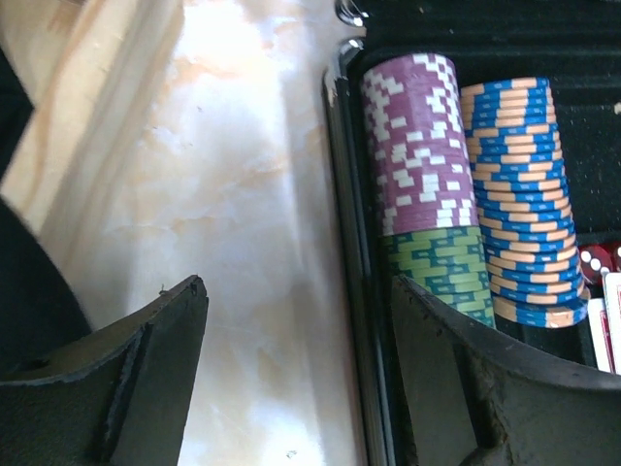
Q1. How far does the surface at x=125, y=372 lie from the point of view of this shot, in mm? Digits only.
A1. 80

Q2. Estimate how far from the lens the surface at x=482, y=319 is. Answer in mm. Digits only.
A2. 143

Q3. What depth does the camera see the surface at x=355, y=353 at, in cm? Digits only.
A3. 18.5

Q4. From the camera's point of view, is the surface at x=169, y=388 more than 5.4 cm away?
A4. Yep.

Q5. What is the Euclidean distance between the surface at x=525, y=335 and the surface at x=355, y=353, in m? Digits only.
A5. 0.069

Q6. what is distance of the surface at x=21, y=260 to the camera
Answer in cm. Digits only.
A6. 12.8

